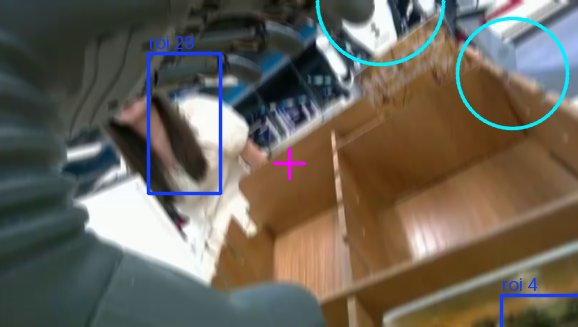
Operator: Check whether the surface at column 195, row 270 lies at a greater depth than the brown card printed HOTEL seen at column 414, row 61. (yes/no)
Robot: Yes.
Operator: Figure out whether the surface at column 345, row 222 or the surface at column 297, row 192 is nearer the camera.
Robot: The surface at column 345, row 222.
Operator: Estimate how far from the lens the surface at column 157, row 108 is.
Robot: 811 mm.
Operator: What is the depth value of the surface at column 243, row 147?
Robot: 956 mm.
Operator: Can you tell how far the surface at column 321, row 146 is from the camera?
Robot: 226 mm.
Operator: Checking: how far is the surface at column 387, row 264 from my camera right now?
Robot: 157 mm.
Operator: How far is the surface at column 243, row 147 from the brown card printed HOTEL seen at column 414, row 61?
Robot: 818 mm.
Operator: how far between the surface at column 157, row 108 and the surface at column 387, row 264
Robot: 790 mm.
